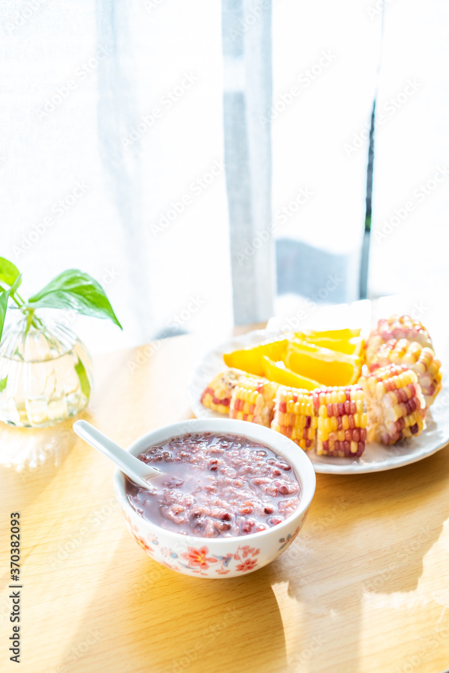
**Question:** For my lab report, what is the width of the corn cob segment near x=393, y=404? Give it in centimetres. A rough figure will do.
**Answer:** 4 cm

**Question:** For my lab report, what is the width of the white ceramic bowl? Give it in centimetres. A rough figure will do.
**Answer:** 11 cm

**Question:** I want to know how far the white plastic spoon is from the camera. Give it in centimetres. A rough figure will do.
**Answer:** 56 cm

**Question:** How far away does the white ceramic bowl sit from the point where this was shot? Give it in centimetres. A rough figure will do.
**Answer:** 51 cm

